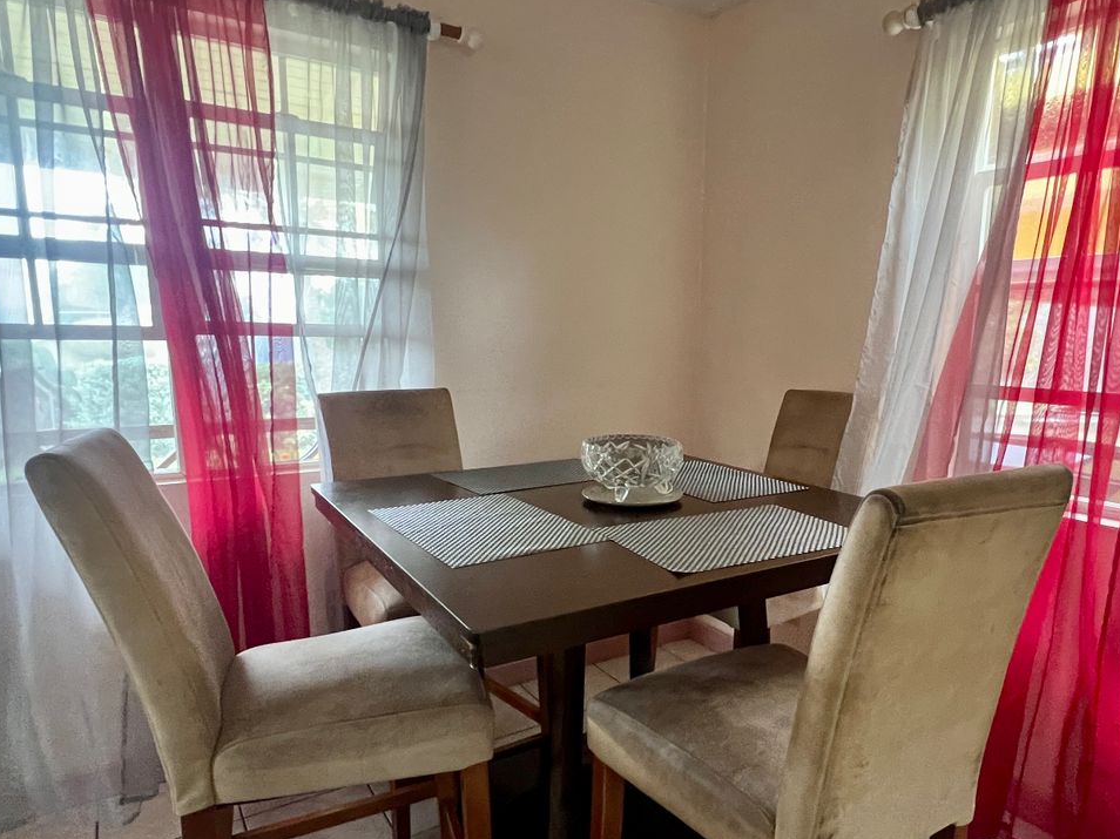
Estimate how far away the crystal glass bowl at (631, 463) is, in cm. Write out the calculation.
Edges: (581, 461), (683, 461)
Real size ≈ 22.4 cm
Apparent size = 683 − 581 = 102 px
Focal length ≈ 740 px
Depth = focal length × real size ÷ apparent size = 740 × 22.4 ÷ 102 = 162.5 cm
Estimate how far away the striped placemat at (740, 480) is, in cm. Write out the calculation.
Edges: (684, 460), (805, 489)
Real size ≈ 30.4 cm
Apparent size = √((805 − 684)² + (489 − 460)²) = 124 px
Depth = focal length × real size ÷ apparent size = 740 × 30.4 ÷ 124 = 181.4 cm
